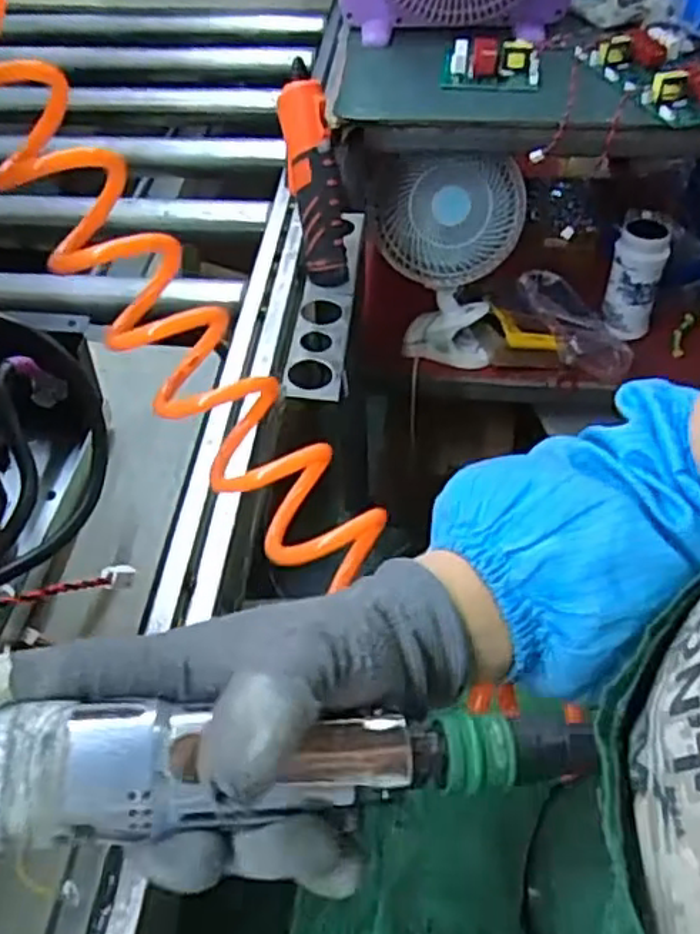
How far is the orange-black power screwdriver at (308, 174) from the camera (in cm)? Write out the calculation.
Edge pixels: (294, 64), (337, 286)
Physical size across the line of sight ≈ 22.3 cm
Size in pixels = √((337 - 294)² + (286 - 64)²) = 226 px
Focal length ≈ 800 px
Depth = focal length × physical size / size in pixels = 800 × 22.3 / 226 = 78.9 cm
